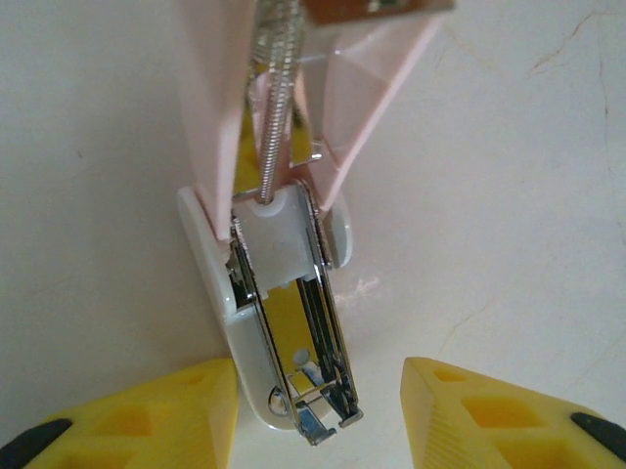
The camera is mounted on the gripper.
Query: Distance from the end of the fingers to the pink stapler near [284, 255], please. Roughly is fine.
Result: That's about 4 centimeters.
